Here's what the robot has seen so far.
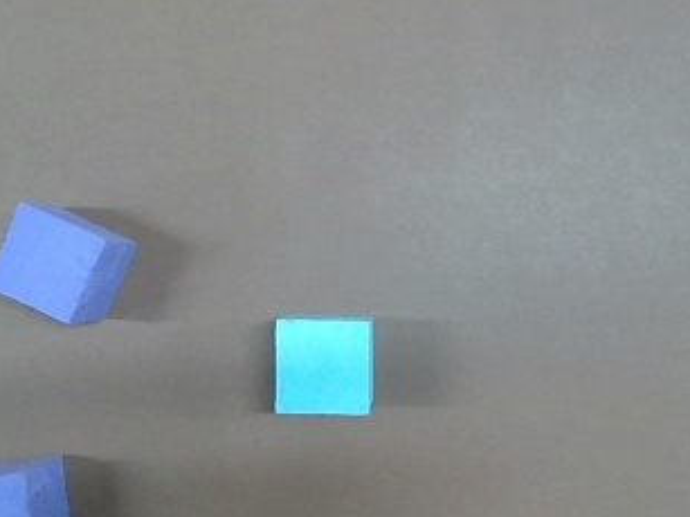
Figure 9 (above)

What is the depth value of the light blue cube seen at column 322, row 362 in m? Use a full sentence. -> The light blue cube seen at column 322, row 362 has a depth from the camera of 0.538 m.
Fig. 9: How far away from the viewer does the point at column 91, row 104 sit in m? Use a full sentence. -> Seen from the camera, the point at column 91, row 104 lies at a depth of 0.618 m.
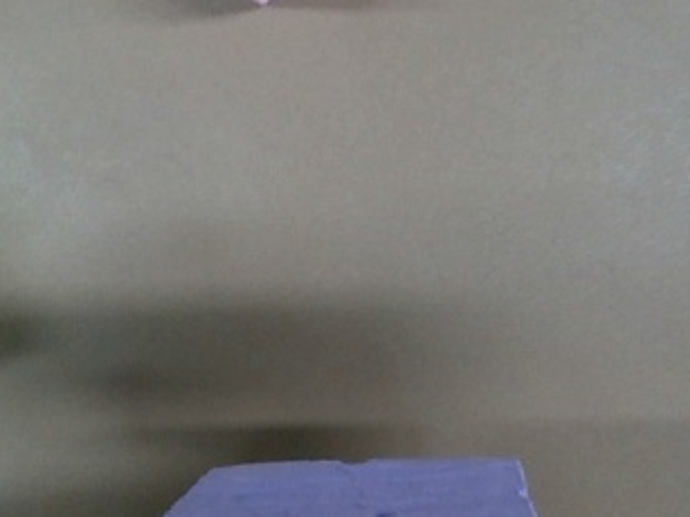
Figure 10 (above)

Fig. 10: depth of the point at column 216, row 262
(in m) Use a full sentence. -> Looking through the camera, the point at column 216, row 262 is about 0.276 m away.
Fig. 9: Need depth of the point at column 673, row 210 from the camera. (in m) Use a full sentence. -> From the lens, the point at column 673, row 210 is about 0.578 m away.
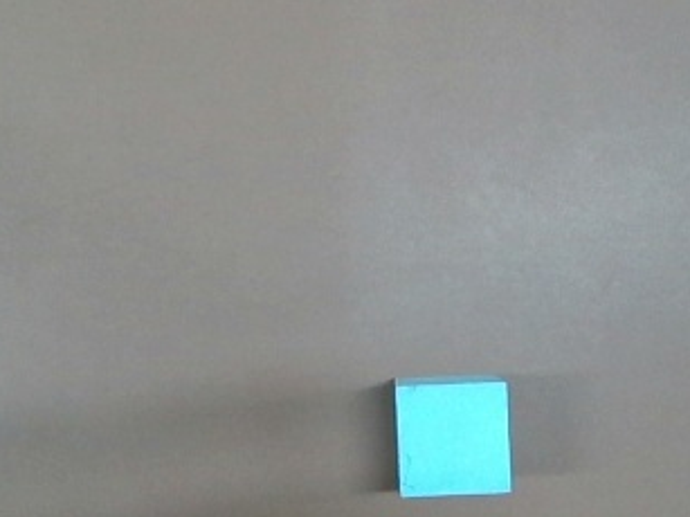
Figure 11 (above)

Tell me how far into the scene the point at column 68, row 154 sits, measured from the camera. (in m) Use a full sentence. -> The estimated depth of the point at column 68, row 154 from the camera is 0.536 m.
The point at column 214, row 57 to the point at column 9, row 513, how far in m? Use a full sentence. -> The vector from the point at column 214, row 57 to the point at column 9, row 513 has a length of 0.298 m.
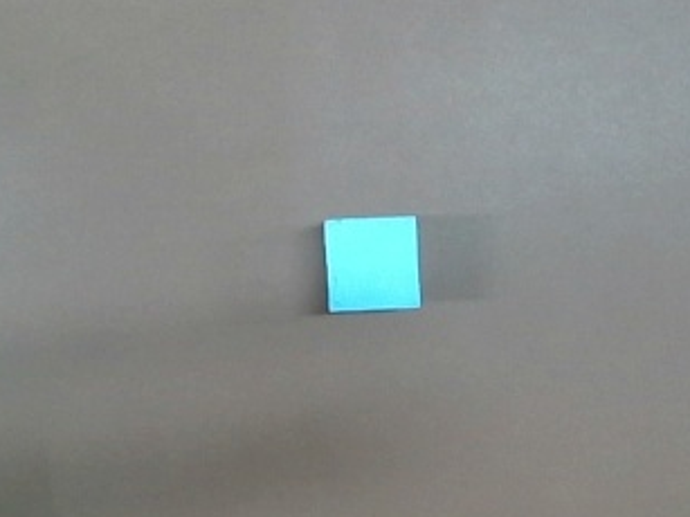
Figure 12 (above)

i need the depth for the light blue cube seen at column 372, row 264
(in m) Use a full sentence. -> By my estimate, the light blue cube seen at column 372, row 264 is 0.555 m from the camera.
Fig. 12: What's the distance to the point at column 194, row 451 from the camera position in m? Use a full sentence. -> Looking through the camera, the point at column 194, row 451 is about 0.638 m away.
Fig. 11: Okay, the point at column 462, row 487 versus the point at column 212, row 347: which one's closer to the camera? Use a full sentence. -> Measured from the camera, the closer of the point at column 462, row 487 and the point at column 212, row 347 is the point at column 462, row 487.
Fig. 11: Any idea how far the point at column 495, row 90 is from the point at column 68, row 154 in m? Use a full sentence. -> distance from the point at column 495, row 90 to the point at column 68, row 154 is roughly 0.257 m
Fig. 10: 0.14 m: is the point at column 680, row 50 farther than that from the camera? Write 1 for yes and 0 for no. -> 1
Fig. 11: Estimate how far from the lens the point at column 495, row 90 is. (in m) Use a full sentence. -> From the lens, the point at column 495, row 90 is about 0.518 m away.
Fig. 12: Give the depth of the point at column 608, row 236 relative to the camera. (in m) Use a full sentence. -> The point at column 608, row 236 sits 0.599 m from the camera.
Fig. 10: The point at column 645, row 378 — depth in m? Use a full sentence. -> The point at column 645, row 378 sits 0.253 m from the camera.
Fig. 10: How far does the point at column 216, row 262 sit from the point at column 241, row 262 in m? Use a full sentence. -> distance from the point at column 241, row 262 to the point at column 216, row 262 is roughly 0.008 m
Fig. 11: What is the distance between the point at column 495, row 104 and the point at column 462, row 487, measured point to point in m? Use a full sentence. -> The straight-line distance between the point at column 495, row 104 and the point at column 462, row 487 is 0.224 m.
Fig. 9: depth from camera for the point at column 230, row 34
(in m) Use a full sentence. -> The depth of the point at column 230, row 34 is 0.609 m.
